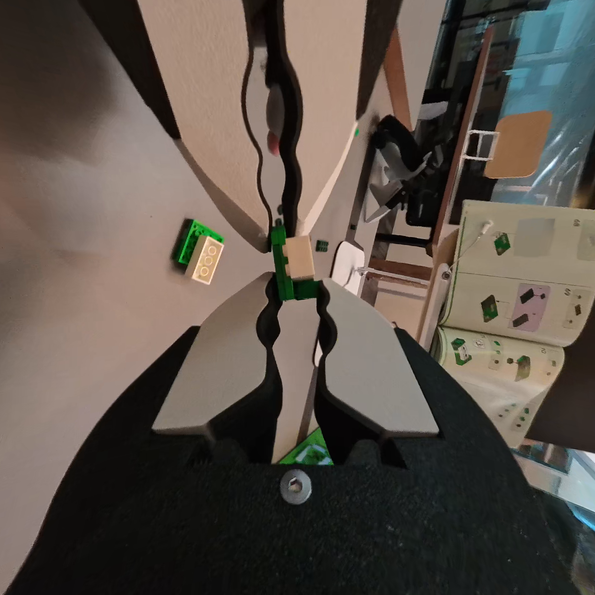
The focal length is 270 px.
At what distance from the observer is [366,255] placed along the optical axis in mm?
610

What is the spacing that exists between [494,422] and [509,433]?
0.03 meters

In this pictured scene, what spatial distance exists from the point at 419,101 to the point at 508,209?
0.36 meters

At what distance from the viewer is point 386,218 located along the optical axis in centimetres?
339.2

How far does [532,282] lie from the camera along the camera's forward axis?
37.2cm

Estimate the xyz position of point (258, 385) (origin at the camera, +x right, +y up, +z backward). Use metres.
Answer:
(-0.011, -0.024, -0.072)

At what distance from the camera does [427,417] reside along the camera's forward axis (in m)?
0.07

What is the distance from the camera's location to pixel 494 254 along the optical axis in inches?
15.02

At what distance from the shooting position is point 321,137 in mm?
98

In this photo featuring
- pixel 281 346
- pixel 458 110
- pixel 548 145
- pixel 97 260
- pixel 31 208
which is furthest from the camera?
pixel 548 145

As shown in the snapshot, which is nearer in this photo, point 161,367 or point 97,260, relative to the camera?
point 161,367

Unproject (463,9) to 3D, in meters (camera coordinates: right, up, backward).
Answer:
(2.203, 3.826, -3.636)

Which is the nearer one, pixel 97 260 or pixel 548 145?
pixel 97 260

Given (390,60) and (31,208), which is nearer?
(31,208)

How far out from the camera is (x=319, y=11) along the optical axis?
0.08 metres

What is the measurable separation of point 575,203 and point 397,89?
396.1cm

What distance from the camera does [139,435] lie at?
61mm

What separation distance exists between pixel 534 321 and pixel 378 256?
10.537 feet

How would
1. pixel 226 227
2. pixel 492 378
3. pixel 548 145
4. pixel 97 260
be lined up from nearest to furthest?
pixel 97 260 < pixel 226 227 < pixel 492 378 < pixel 548 145

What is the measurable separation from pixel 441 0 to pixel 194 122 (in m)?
0.78

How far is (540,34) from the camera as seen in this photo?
128.97 inches

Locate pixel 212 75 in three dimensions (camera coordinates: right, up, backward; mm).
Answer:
(-25, 65, -80)

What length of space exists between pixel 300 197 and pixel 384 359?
0.225 feet
